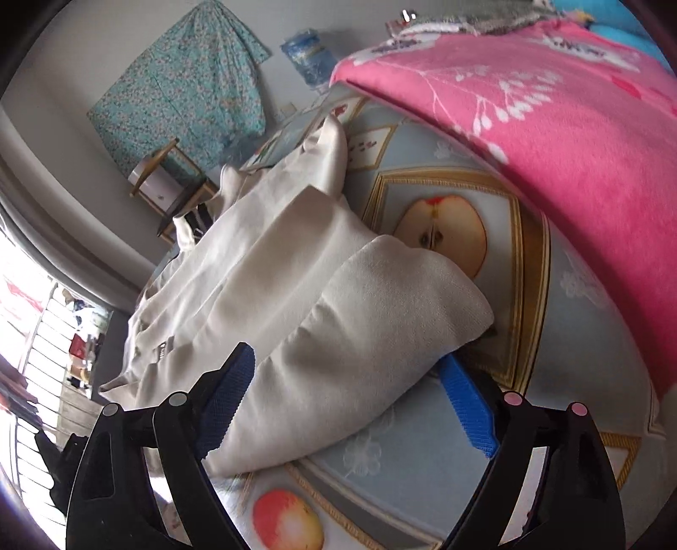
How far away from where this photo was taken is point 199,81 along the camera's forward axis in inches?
42.96

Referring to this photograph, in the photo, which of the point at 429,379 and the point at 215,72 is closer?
the point at 429,379

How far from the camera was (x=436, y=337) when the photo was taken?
0.10m

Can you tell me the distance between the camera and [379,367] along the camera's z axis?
10.8cm

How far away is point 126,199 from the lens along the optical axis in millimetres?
1231

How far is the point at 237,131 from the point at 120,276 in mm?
1257

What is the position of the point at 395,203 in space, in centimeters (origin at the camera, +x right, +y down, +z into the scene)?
(3.6, -5.3, 17.6)

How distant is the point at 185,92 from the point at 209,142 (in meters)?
0.42

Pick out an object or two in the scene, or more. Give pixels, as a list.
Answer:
- table cloth [550, 321]
- garment [271, 270]
- pink blanket [550, 126]
- blue water bottle [308, 55]

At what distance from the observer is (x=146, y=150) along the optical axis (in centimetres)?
122.4

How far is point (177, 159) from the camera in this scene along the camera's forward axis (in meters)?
1.38

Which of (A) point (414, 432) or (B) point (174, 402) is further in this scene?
(A) point (414, 432)

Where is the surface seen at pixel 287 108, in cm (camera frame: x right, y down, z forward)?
(-37.9, -114.9, 145.3)

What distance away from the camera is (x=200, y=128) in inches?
52.09

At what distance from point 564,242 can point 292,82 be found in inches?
72.78

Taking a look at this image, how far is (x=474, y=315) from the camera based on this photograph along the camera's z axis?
9.9cm

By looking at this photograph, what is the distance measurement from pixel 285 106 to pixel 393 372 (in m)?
1.84

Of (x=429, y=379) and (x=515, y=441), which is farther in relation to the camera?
(x=429, y=379)
